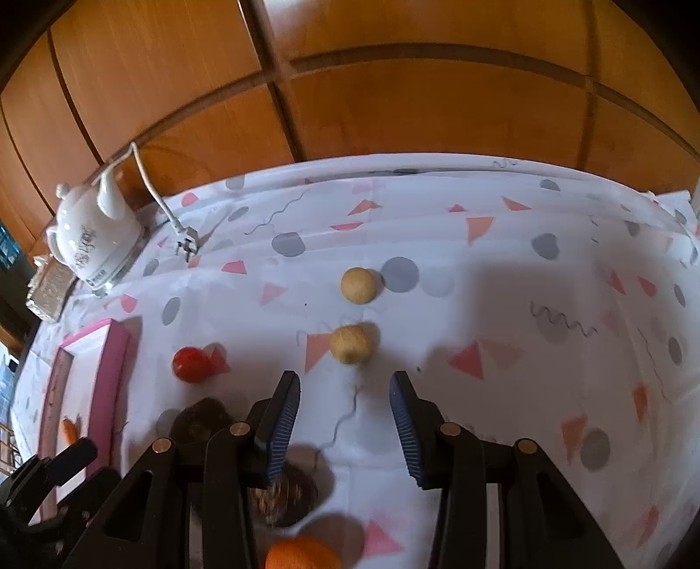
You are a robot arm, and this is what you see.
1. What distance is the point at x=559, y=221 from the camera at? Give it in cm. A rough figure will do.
It's roughly 18 centimeters from the lens.
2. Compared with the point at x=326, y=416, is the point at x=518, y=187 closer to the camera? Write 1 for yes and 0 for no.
0
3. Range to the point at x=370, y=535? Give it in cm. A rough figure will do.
11 centimeters or so.
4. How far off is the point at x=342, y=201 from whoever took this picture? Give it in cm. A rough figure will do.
Roughly 27 centimeters from the viewpoint.
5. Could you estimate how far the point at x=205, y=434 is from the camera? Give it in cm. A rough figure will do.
14 centimeters or so.
